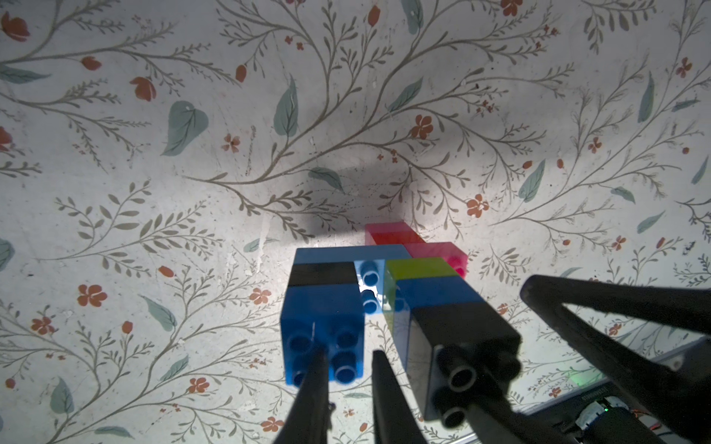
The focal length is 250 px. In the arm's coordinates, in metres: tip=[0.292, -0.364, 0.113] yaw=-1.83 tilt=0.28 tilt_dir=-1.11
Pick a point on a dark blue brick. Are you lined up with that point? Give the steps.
Dark blue brick: at (323, 319)
Spot straight below the gripper: (356, 363)
Offset right in the image ≈ -0.012 m
Offset up in the image ≈ 0.019 m
Image right, in the arm's axes = (cos(yaw), sin(yaw)) = (cos(-1.83), sin(-1.83)) = (-0.256, -0.967)
Image up, in the arm's axes = (-sin(yaw), cos(yaw)) = (0.967, -0.256)
Move = offset right × image right + offset up × image up = -0.012 × (-0.256, -0.967) + 0.019 × (0.967, -0.256) = (0.021, 0.007) m
Target = tip + move = (0.292, -0.364) + (0.021, 0.007) = (0.313, -0.357) m
Distance to move = √(0.021² + 0.007²) = 0.022 m
Lined up (within 0.02 m)? 0.022 ≥ 0.02, so no
